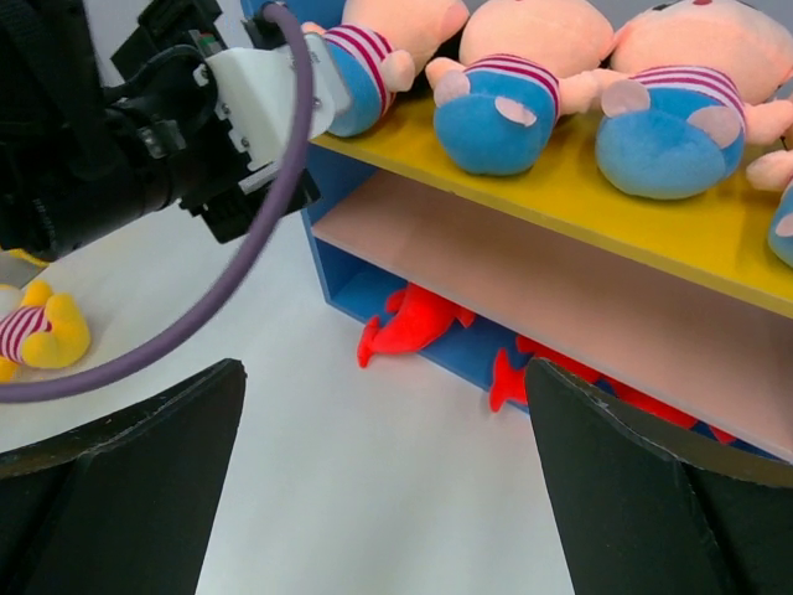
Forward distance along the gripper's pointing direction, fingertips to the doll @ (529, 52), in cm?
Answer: 28
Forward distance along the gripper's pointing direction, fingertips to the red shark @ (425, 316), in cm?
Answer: 27
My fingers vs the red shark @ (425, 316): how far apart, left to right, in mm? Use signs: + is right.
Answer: 38
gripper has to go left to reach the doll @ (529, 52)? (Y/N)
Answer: N
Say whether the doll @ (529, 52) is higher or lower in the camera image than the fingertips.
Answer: higher
